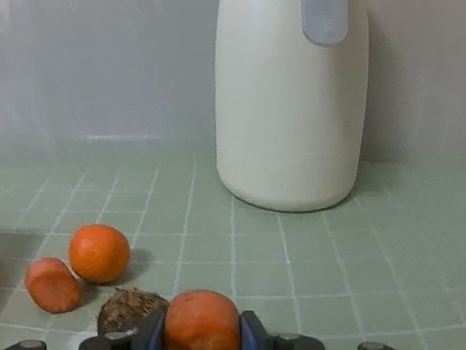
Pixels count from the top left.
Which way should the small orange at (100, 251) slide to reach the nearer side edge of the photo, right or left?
left
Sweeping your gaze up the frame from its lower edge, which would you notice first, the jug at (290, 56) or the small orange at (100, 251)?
the small orange
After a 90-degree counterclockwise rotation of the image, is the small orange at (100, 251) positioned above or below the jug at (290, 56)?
below
